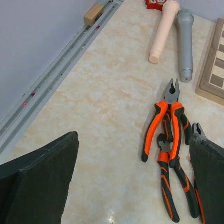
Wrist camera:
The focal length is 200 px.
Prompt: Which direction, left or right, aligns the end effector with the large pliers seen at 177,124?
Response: Right for the large pliers seen at 177,124.

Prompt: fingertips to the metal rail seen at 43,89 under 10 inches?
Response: no

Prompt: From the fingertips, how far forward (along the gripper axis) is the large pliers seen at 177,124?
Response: Still 150 millimetres.

